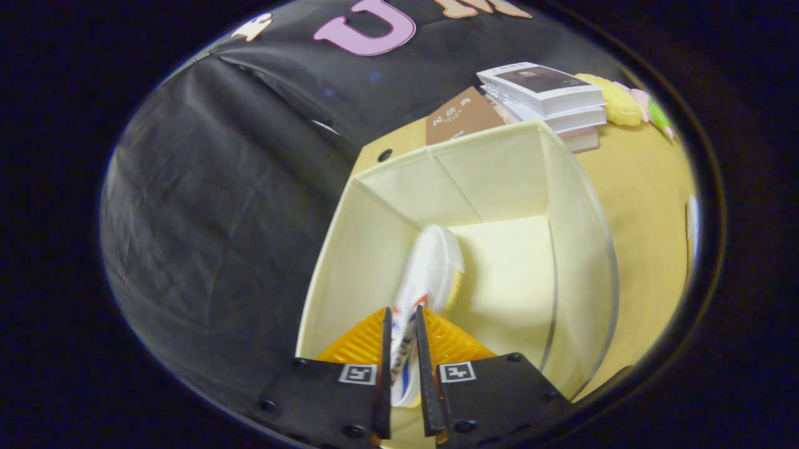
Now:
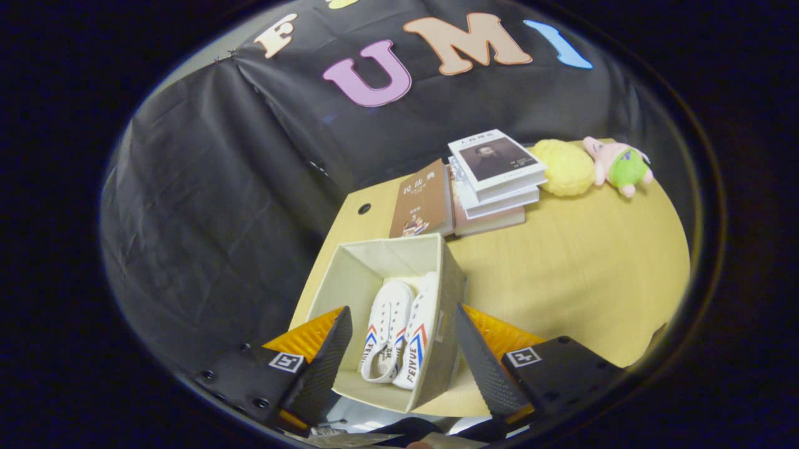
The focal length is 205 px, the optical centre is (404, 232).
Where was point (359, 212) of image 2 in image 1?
[379, 160]
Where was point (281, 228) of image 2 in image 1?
[289, 195]
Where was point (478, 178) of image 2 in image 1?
[535, 90]
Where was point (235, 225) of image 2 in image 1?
[232, 200]
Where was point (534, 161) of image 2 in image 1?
[587, 83]
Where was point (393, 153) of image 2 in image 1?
[409, 96]
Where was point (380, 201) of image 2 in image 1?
[403, 143]
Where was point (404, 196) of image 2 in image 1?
[435, 128]
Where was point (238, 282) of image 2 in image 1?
[244, 266]
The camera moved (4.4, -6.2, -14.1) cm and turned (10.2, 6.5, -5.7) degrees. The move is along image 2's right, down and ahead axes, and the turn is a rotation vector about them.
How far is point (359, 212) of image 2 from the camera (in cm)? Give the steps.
Match in image 1: (379, 160)
Lens distortion: too large to triangulate
Depth ≈ 76.5 cm
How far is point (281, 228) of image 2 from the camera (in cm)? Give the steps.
Match in image 1: (289, 195)
Lens distortion: too large to triangulate
Depth ≈ 73.8 cm
